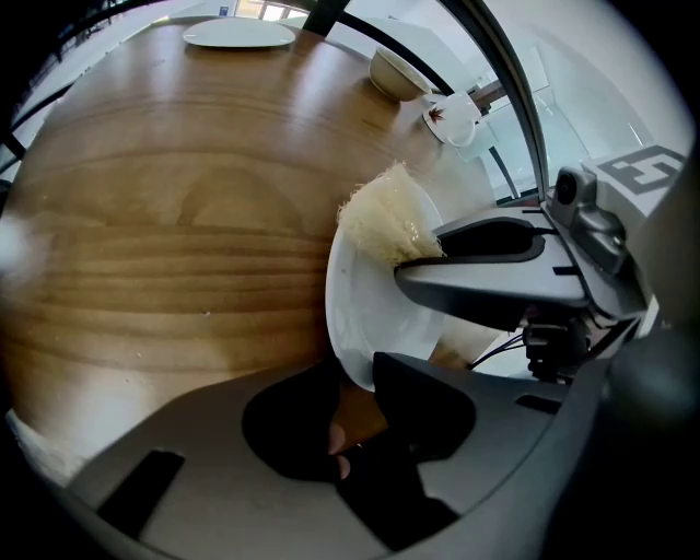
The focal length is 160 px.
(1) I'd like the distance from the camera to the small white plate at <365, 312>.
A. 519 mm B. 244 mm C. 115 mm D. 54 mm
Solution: C. 115 mm
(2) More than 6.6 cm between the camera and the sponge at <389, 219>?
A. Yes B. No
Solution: A. Yes
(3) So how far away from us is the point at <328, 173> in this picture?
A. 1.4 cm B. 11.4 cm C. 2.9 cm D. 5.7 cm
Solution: B. 11.4 cm
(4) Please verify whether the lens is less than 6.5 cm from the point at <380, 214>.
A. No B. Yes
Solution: A. No
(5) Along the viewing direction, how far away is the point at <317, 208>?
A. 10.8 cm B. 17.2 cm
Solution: A. 10.8 cm
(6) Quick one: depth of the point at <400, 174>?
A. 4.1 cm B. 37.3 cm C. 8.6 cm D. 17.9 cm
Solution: C. 8.6 cm
